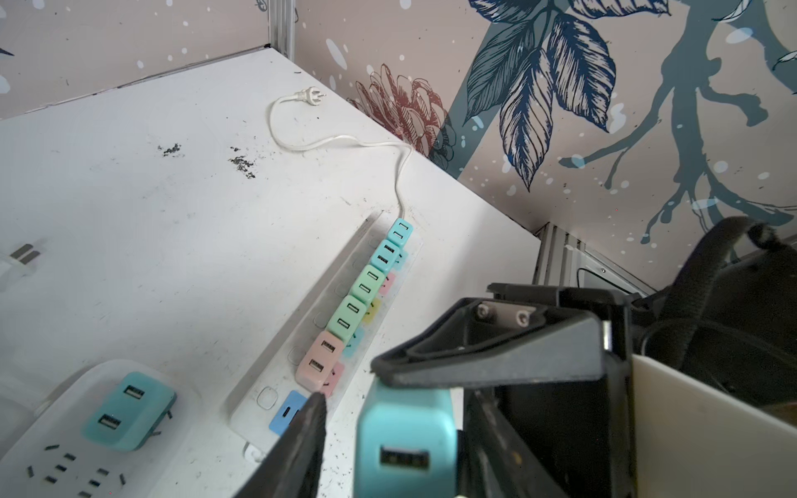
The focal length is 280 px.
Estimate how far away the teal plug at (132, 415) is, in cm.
19.8
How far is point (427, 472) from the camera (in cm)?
7.0
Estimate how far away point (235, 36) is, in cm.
57.5
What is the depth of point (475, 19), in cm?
45.3
